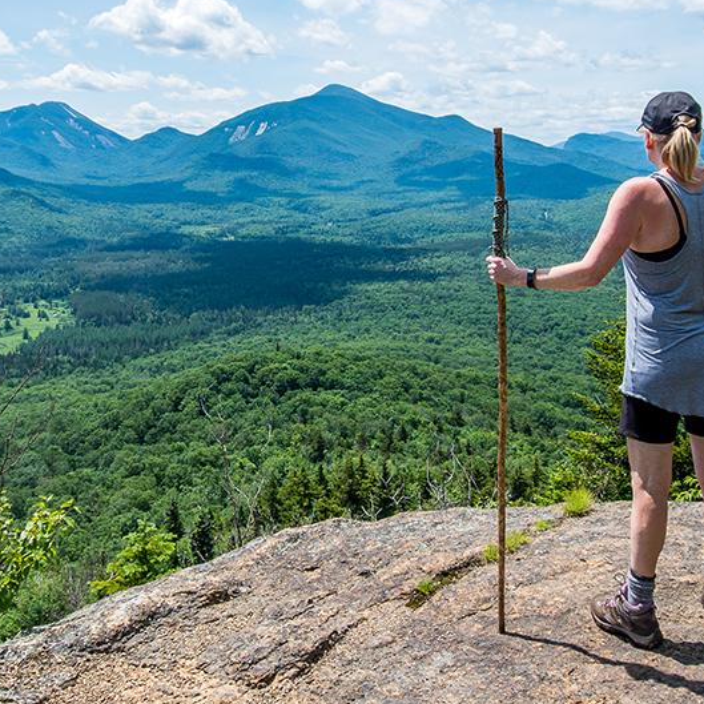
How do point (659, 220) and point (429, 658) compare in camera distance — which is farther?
point (429, 658)

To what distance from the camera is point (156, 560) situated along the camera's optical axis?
3658cm

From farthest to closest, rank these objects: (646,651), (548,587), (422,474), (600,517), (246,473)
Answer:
(246,473) → (422,474) → (600,517) → (548,587) → (646,651)

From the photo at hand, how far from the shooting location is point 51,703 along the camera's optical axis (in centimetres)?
497

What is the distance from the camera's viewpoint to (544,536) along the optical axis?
6.42 meters

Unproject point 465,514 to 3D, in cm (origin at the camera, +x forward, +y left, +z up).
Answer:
(732, -106, -145)

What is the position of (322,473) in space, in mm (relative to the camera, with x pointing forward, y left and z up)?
(62054, 2390, -9178)

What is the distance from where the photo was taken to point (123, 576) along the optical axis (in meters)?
35.1

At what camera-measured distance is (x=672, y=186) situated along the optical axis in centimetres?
375

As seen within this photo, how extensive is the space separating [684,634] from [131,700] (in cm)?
332

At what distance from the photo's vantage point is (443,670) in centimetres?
459

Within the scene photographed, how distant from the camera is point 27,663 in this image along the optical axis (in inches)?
208

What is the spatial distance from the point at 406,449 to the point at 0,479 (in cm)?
7626

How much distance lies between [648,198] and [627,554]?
3.09m

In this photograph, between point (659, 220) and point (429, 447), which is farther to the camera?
point (429, 447)

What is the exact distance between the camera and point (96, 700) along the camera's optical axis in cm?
500

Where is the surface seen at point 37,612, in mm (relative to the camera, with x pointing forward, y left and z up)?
(50742, 20209, -16154)

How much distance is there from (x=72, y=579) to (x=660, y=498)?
57143mm

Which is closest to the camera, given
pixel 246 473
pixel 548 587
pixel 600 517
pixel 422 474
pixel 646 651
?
pixel 646 651

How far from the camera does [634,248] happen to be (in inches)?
153

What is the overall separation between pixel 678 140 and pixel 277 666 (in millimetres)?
3924

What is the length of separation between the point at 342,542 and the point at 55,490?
79.0 meters

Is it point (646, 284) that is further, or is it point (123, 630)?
point (123, 630)
